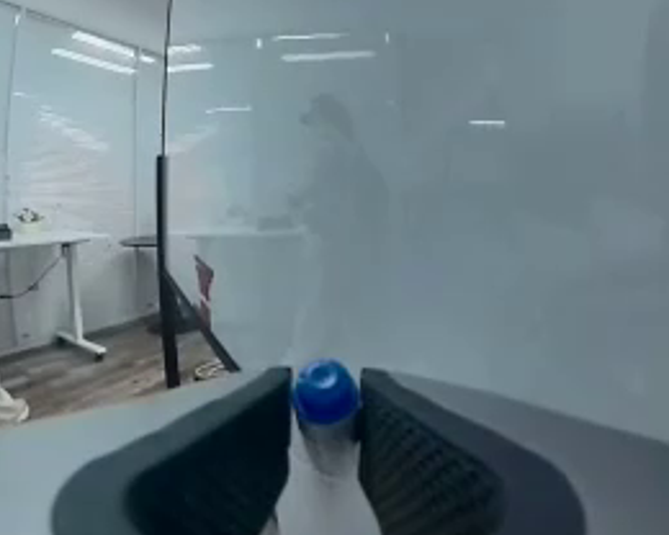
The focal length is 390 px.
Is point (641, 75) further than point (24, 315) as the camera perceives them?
No

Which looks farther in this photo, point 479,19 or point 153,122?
point 153,122

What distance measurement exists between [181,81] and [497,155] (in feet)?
2.402

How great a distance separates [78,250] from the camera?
2.562 metres

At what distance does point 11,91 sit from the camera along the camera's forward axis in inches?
76.11

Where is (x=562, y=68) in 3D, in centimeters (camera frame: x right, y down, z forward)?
(7.1, -5.8, 9.9)

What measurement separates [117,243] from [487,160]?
3240 millimetres

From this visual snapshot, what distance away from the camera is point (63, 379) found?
2.027m

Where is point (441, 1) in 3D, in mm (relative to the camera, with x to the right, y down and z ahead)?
(46, -109, 134)

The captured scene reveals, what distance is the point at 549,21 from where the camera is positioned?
0.320ft

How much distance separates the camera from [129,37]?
8.360ft

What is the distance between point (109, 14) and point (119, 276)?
2.114m

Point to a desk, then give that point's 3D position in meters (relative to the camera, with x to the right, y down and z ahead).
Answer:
(75,243), at (-1.675, -0.098, 2.249)

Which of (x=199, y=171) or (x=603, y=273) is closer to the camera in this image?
(x=603, y=273)

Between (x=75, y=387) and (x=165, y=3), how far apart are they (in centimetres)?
307.0

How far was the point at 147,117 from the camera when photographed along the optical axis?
2.897 metres

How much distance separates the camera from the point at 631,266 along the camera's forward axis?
0.313ft

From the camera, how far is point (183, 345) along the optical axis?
253.9cm

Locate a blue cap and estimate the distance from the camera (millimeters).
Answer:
[328, 399], 106 millimeters
